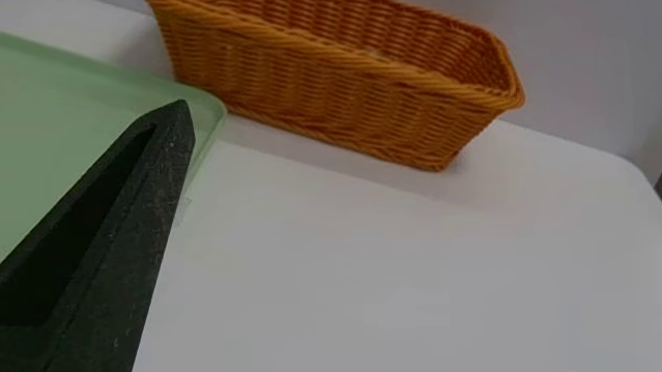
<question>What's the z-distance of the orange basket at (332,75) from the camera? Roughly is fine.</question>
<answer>Maybe 482 millimetres.</answer>
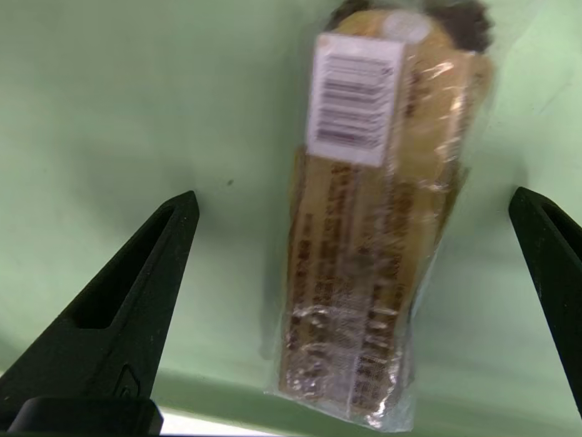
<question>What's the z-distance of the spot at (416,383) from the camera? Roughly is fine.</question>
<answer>Maybe 149 millimetres.</answer>
